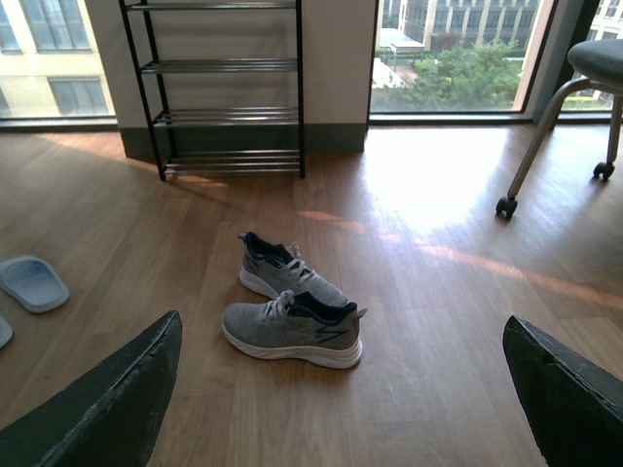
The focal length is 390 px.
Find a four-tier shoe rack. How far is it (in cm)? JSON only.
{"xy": [279, 156], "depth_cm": 147.2}
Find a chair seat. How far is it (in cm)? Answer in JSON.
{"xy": [598, 58], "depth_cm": 87.1}
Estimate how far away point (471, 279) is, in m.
0.87
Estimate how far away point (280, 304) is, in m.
0.68
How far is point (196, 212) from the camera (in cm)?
113.1
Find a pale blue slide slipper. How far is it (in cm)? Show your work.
Location: (29, 279)
Edge pixels: (17, 300), (48, 263)
Size in the image = √((48 - 17)² + (300 - 263)²) = 48 px
True size ≈ 10.7 cm
Distance = focal length · true size / size in the image = 390 · 10.7 / 48 = 86.9 cm
